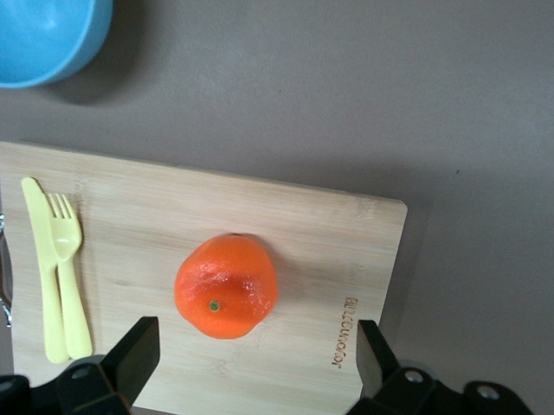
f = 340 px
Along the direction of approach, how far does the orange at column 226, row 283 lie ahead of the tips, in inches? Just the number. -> 2.6
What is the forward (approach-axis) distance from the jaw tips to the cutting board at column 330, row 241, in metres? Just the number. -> 0.107
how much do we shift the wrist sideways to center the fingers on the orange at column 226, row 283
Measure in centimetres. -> 2.6 left
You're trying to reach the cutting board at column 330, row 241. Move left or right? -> right
